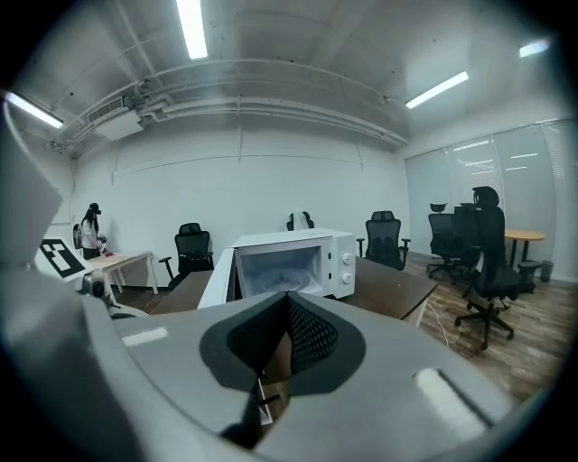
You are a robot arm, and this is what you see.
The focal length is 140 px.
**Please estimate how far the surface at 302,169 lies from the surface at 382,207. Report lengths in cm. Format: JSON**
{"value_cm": 204}

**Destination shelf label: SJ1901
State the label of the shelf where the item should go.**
Shelf SJ1901

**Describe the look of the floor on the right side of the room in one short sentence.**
The floor has a wood-grain plank pattern.

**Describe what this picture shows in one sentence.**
A wide-angle view past a gripper shows a white microwave with its door open on a dark table in a white-walled room with black office chairs and a person at the left.

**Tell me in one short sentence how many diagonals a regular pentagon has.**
A regular pentagon has five diagonals.

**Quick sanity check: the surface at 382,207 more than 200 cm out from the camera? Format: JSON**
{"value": true}

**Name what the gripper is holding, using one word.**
Nothing

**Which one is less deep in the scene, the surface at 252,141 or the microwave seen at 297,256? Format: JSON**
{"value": "microwave seen at 297,256"}

